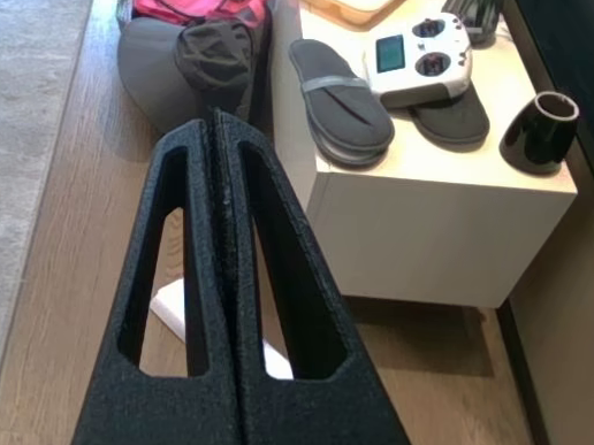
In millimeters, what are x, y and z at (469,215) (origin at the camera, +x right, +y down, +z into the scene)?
(251, -13, 1205)

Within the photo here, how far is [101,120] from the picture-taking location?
1648mm

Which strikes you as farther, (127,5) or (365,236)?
(127,5)

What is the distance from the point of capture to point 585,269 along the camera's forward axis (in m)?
1.26

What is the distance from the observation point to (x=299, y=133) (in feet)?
4.11

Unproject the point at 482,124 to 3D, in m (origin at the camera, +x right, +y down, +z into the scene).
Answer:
(0.272, -0.151, 1.193)

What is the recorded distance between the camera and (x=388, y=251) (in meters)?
1.25

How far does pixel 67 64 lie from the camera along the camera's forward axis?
5.744 feet

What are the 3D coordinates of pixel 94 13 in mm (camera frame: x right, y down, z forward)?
(-548, -565, 1904)

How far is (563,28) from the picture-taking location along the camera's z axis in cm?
135.7

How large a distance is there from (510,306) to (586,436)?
11.61 inches

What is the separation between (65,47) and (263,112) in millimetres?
541

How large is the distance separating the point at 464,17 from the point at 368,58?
23.0 centimetres

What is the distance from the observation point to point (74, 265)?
137.8cm

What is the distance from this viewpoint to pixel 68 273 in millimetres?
1364

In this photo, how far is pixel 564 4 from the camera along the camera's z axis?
1362 mm

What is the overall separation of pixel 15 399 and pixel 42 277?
24.9 centimetres

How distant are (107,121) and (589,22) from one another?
3.212 ft

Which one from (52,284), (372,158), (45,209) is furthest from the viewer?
(45,209)

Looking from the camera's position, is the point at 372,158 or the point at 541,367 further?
the point at 541,367

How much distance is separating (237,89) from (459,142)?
59.1 centimetres

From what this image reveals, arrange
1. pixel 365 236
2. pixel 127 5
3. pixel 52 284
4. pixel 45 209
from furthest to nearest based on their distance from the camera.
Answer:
pixel 127 5 > pixel 45 209 > pixel 52 284 > pixel 365 236

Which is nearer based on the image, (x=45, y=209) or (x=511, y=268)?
(x=511, y=268)
